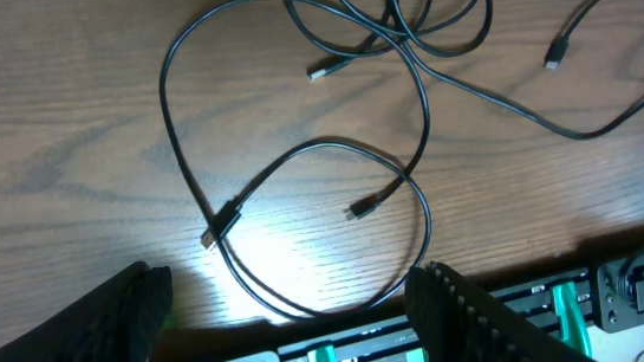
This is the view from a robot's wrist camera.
In the gripper's forward direction, the gap from the tips to the small plug at <555, 52> measures 29.1 cm.
Relative to the end effector, the small plug at <555, 52> falls on the right.
